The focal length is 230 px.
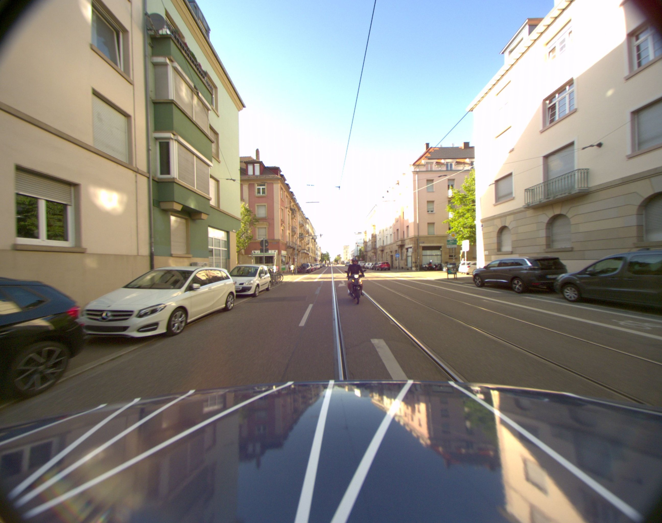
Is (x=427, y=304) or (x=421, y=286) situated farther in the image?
(x=421, y=286)

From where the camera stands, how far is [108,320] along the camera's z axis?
4576 mm

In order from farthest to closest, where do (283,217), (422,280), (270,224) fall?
(283,217)
(270,224)
(422,280)

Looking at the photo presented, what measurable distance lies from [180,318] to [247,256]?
100 ft

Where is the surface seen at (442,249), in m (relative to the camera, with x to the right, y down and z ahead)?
(16.46, -2.18, 34.60)

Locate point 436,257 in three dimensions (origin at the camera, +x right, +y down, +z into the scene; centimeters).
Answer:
(1563, -99, 3492)

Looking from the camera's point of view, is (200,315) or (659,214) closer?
(200,315)

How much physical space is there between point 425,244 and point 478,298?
88.2 feet

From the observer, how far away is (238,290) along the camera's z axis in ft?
34.6

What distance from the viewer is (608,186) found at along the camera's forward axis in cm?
1023

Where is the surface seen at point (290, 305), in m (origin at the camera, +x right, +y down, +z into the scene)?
(-1.67, 1.65, 9.24)

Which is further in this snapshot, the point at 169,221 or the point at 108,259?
the point at 169,221

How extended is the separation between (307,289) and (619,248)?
14686 millimetres

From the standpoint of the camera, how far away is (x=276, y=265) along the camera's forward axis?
113 ft

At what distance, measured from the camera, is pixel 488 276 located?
41.6ft

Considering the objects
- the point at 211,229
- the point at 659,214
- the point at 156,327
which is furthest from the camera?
the point at 211,229

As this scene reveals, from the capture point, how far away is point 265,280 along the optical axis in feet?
42.2

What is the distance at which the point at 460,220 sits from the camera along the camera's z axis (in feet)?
96.0

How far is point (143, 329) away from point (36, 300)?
1.74 m

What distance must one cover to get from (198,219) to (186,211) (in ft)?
3.05

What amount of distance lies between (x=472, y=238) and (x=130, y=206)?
3261 centimetres

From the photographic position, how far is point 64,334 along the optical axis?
3.25 meters

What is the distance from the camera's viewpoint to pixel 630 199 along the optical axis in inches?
375
